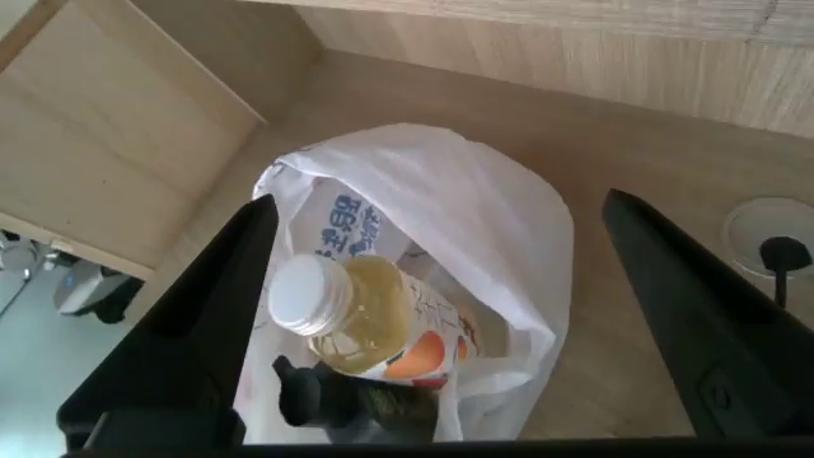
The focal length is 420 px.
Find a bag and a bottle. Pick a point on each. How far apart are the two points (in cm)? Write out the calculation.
Bag: at (464, 202), depth ≈ 27.3 cm
Bottle: at (386, 331), depth ≈ 21.2 cm
Difference in the image plane ≈ 8.5 cm
Depth difference = 27.3 - 21.2 = 6.1 cm
Total distance = √(difference in the image plane² + depth difference²) = √(8.5² + 6.1²) = 10.5 cm
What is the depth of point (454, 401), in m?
0.253
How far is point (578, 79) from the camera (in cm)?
36.6
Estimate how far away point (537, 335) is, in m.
0.264
